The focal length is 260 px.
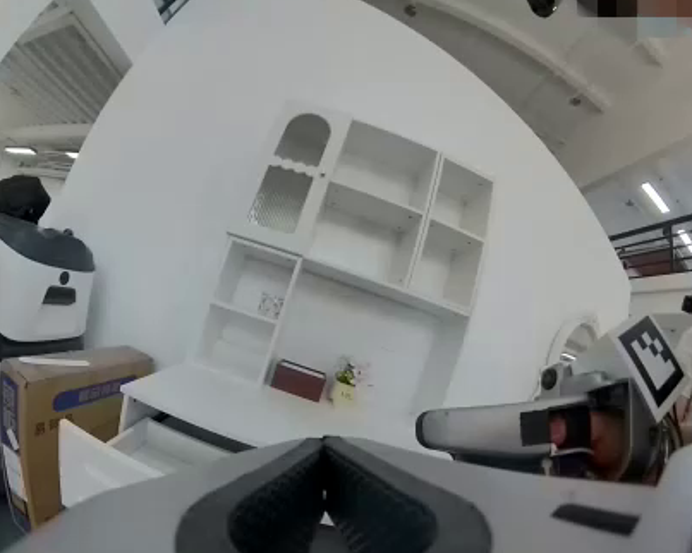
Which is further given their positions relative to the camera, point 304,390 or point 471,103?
point 471,103

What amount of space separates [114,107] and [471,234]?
2.184 metres

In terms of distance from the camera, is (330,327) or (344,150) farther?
(344,150)

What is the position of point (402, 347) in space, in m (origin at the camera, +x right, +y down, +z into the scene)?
(0.267, 0.327, 1.167)

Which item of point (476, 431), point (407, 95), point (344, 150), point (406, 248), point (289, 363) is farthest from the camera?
point (407, 95)

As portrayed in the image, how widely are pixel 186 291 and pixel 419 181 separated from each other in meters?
1.220

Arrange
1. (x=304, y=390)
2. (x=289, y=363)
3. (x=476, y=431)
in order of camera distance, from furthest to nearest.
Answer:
(x=289, y=363), (x=304, y=390), (x=476, y=431)

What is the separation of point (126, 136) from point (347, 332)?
168.2 cm

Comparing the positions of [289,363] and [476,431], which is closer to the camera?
[476,431]

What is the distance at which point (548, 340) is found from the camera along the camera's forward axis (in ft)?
4.452

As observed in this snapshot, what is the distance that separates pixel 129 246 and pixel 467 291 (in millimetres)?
1602

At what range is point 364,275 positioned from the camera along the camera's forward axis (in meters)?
0.949

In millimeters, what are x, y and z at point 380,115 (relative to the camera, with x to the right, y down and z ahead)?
(205, -903, 1363)

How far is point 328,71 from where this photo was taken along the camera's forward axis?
1.359m

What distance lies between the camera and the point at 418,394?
3.677 ft

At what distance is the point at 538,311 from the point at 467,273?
71.3 cm

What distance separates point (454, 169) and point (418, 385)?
1.011 meters

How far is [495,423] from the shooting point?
12.6 cm

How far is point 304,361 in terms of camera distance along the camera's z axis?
1091 millimetres

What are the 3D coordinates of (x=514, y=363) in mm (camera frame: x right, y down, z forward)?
(955, 461, 1291)

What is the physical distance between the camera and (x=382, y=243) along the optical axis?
4.009 ft

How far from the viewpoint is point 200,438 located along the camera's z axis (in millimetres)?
660

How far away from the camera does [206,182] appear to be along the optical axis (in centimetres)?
115.2
